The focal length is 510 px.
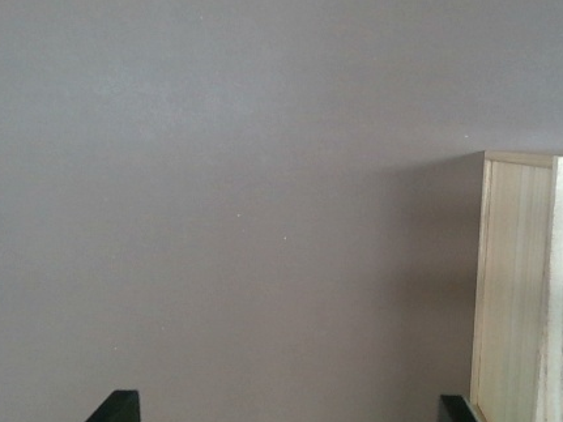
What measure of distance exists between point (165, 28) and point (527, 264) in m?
0.494

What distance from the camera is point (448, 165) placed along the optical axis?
0.620 m

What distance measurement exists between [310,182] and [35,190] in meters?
0.354

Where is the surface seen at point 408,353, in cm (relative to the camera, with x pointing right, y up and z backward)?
(16.9, -19.0, -65.6)

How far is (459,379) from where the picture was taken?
65.3 centimetres

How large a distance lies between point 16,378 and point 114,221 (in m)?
0.267

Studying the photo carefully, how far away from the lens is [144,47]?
63.9cm

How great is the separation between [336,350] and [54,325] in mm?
382

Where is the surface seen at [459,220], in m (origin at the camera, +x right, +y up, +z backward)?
(0.225, -0.012, -0.627)

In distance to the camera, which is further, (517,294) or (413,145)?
(413,145)

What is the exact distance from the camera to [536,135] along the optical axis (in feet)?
1.984

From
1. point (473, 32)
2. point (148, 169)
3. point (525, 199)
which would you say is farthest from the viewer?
point (148, 169)

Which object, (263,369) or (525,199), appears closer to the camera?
(525,199)

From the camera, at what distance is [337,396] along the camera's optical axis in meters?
0.673

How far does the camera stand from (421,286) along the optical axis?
25.30 inches

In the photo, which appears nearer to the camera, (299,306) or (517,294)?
(517,294)

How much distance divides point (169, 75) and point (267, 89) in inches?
4.79

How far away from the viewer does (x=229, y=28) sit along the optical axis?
2.053 ft

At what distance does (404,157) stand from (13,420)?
0.646m

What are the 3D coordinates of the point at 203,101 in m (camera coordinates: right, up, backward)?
(-0.096, 0.135, -0.641)

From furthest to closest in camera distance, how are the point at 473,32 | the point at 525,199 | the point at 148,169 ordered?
1. the point at 148,169
2. the point at 473,32
3. the point at 525,199

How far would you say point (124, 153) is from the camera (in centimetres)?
65.9

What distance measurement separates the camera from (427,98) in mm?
613
